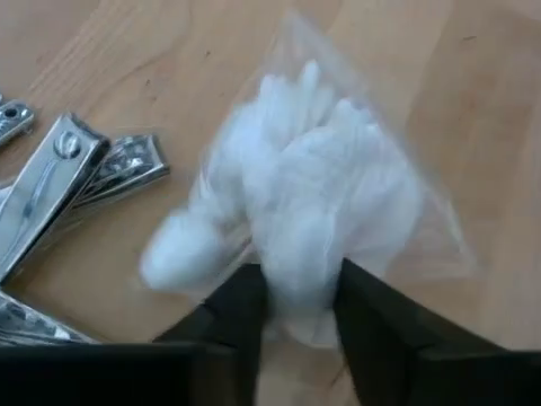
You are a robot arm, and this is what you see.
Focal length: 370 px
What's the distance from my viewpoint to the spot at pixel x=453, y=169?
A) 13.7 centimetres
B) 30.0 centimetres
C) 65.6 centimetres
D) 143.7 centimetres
A) 13.7 centimetres
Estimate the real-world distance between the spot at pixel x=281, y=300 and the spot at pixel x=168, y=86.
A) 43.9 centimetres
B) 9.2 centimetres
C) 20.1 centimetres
B) 9.2 centimetres
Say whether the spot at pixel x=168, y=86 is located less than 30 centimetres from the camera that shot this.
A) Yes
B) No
A) Yes
